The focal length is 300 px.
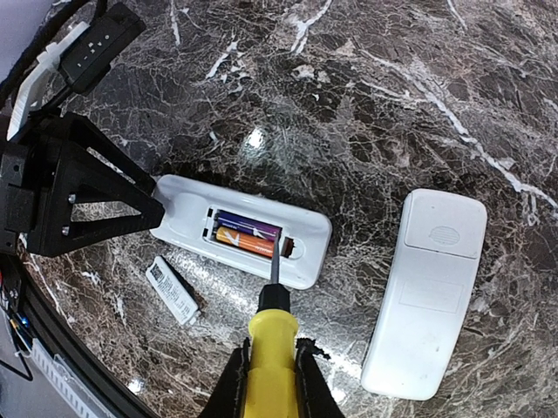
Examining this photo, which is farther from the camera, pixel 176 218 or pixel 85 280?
pixel 85 280

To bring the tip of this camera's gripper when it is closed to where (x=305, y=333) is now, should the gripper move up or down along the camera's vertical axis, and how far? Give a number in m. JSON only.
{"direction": "down", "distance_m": 0.033}

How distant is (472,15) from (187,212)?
264 millimetres

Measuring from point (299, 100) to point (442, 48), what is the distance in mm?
115

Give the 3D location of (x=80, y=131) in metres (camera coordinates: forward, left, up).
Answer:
(0.169, 0.128, 0.052)

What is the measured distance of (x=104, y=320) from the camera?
250 mm

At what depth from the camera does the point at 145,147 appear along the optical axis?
238mm

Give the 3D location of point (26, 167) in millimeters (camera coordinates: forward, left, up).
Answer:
(109, 117, 20)

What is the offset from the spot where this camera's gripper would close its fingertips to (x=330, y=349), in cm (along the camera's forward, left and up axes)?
(9.3, -4.1, -4.4)

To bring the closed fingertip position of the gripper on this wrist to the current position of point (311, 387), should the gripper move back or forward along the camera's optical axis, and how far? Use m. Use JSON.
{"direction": "back", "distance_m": 0.026}

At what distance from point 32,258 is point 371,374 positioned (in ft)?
1.291

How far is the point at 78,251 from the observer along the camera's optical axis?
0.262 meters

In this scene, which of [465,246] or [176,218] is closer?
[465,246]

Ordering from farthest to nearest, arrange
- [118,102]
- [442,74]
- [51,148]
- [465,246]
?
[118,102] → [442,74] → [465,246] → [51,148]

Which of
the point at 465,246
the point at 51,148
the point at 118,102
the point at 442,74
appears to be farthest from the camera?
the point at 118,102

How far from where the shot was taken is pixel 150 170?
0.235 metres

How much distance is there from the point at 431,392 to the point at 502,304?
7.6cm

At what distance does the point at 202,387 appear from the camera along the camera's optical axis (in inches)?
8.47

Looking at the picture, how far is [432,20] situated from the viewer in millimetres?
170

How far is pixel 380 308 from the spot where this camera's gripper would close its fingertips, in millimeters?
103

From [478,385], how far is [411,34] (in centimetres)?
25.9

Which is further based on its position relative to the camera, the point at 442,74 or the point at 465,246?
the point at 442,74

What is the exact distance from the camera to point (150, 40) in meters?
0.245

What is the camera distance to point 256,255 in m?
0.185

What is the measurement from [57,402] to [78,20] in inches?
20.94

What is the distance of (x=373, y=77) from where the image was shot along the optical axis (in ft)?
0.603

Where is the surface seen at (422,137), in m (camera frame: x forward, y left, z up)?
(0.174, -0.099, 0.047)
